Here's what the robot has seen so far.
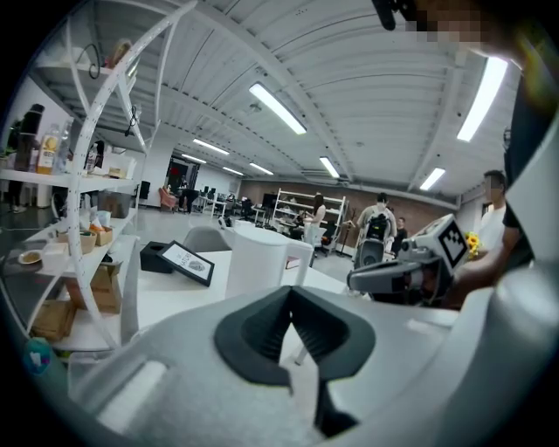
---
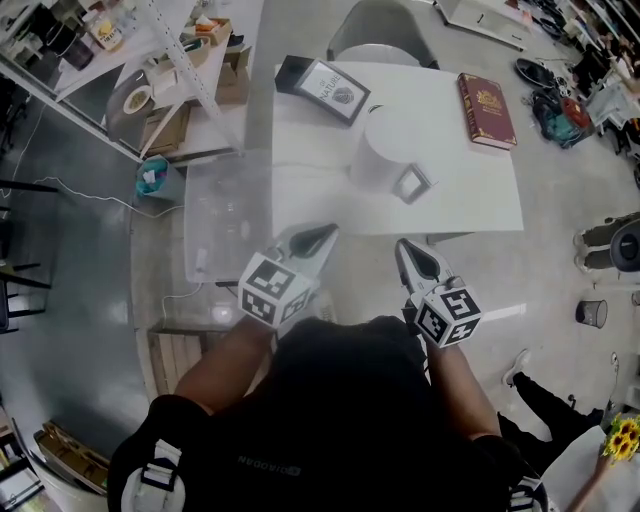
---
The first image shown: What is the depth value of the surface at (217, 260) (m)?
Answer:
0.59 metres.
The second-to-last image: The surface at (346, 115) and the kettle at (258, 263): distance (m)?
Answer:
2.64 metres.
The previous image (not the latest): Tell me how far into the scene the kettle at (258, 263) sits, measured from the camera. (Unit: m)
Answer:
0.26 metres.
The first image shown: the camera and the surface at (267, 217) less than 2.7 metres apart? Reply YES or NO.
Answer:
NO.
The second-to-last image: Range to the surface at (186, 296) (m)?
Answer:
0.31 metres.
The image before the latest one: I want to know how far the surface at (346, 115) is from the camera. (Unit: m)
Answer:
1.76 metres.
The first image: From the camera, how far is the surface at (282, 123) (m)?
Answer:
2.48 metres.
